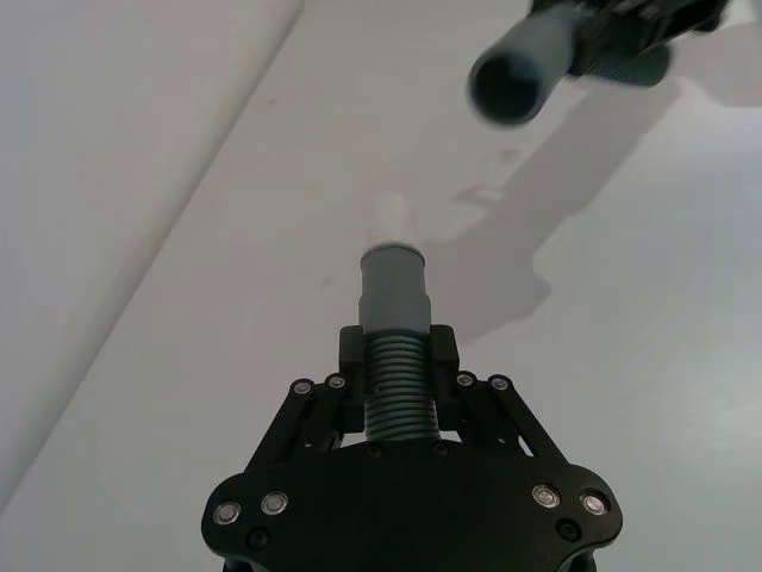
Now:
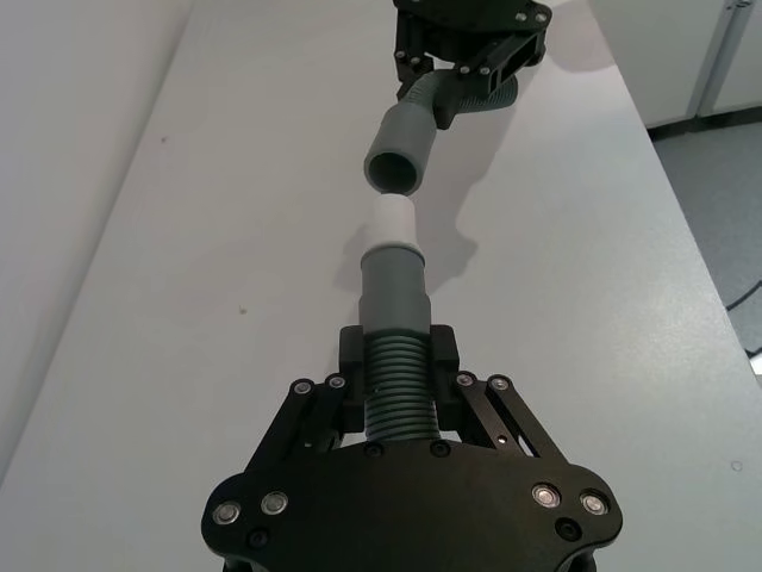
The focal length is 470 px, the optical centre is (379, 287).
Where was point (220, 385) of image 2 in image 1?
[304, 352]
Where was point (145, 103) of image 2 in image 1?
[262, 72]
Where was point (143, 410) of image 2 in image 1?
[224, 362]
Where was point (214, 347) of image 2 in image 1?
[303, 313]
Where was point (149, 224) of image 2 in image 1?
[252, 185]
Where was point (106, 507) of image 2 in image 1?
[176, 450]
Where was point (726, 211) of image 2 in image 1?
out of view
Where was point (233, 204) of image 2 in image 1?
[338, 177]
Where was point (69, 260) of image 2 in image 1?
[172, 207]
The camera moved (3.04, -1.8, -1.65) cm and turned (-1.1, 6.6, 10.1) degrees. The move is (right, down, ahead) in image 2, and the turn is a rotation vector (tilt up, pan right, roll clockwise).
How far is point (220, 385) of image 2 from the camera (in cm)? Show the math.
Same point in image 1: (304, 352)
Lens distortion: small
Corrected for the turn = (304, 352) rotated by (1.1, -6.6, -10.1) degrees = (260, 362)
Disparity in x = 260 - 220 = 40 px
Pixels from centre = 260 - 379 = -119 px
Depth = (focal length * move right - pixels from centre * move ahead) / disparity = (470 * 3.04 - (-119) * (-1.65)) / 40 = (1428.8 - 196.35) / 40 = 1232.45 / 40 = 30.8 cm
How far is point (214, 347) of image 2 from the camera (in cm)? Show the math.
Same point in image 1: (303, 313)
Lens distortion: small
Corrected for the turn = (303, 313) rotated by (1.1, -6.6, -10.1) degrees = (252, 323)
Disparity in x = 252 - 214 = 38 px
Pixels from centre = 252 - 379 = -127 px
Depth = (focal length * move right - pixels from centre * move ahead) / disparity = (470 * 3.04 - (-127) * (-1.65)) / 38 = (1428.8 - 209.55) / 38 = 1219.25 / 38 = 32.1 cm
